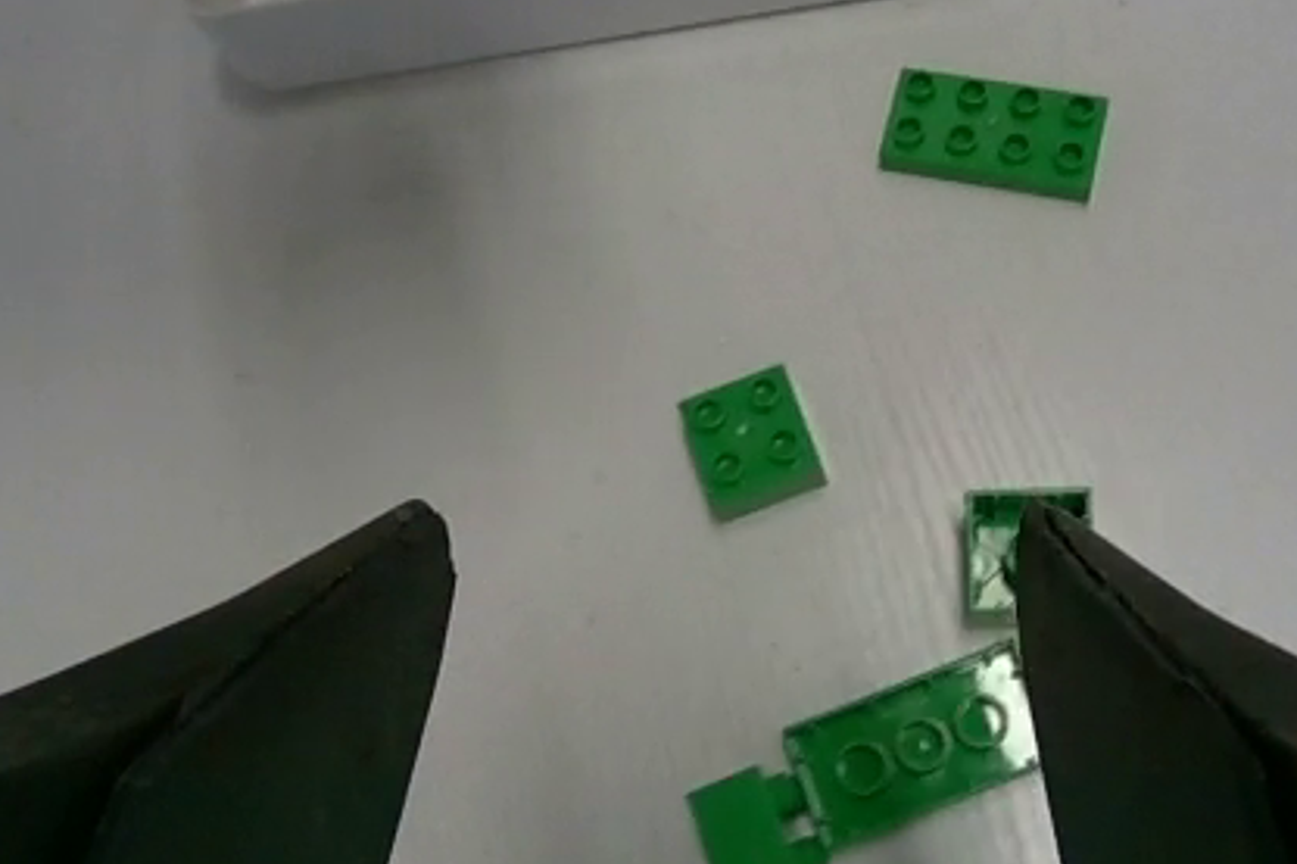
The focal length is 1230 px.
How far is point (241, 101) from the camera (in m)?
0.41
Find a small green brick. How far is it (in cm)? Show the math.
Location: (993, 132)
Endpoints: (889, 116), (1098, 150)
Size in the image = √((1098 − 889)² + (150 − 116)²) = 212 px
True size ≈ 6.2 cm
Depth = focal length × true size ÷ size in the image = 1230 × 6.2 ÷ 212 = 36.0 cm
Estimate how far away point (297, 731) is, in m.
0.10
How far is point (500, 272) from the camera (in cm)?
37.8
